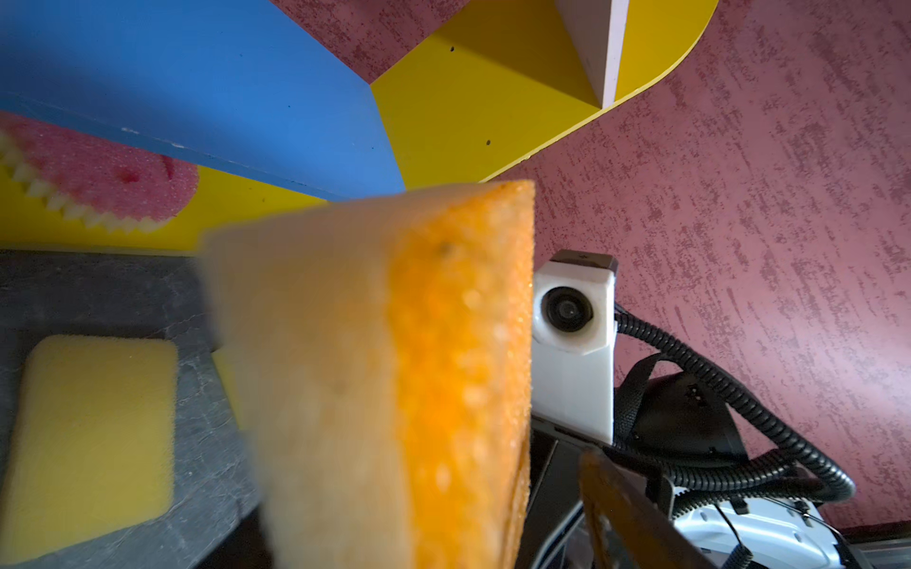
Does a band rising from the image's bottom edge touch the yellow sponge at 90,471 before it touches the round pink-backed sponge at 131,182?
Yes.
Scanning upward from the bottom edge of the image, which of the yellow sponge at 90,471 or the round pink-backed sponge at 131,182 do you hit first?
The yellow sponge.
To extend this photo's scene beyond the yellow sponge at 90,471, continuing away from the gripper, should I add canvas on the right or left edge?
Left.
